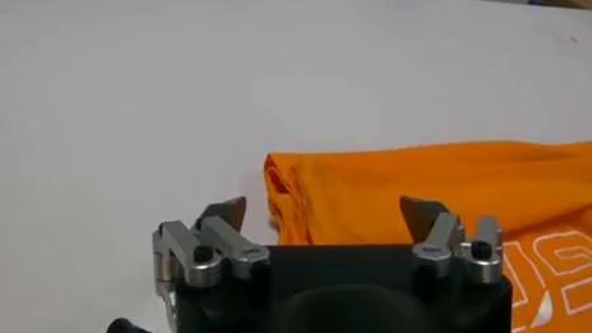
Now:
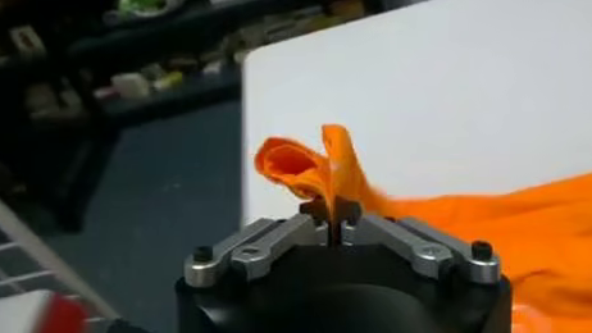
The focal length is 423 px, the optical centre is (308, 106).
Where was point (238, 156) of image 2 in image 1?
hidden
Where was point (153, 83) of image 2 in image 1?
out of view
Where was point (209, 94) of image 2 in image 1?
hidden
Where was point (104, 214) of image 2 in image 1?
out of view
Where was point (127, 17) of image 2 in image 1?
out of view
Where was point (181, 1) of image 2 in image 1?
out of view
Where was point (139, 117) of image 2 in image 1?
out of view
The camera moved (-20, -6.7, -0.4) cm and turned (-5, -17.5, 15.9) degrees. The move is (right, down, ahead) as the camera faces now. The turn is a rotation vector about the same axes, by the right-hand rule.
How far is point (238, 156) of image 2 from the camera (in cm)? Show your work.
Match in image 1: hidden, so can't triangulate
Depth ≈ 171.0 cm
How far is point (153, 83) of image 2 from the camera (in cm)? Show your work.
Match in image 1: out of view, so can't triangulate
Depth ≈ 199.4 cm
